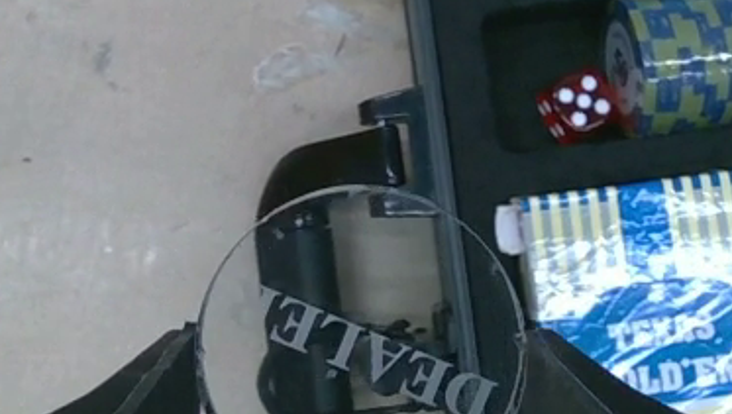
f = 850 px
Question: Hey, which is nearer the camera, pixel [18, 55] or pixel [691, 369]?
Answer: pixel [691, 369]

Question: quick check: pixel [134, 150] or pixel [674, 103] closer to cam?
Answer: pixel [674, 103]

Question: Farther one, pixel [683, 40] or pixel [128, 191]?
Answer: pixel [128, 191]

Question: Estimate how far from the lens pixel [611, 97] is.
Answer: roughly 0.241 metres

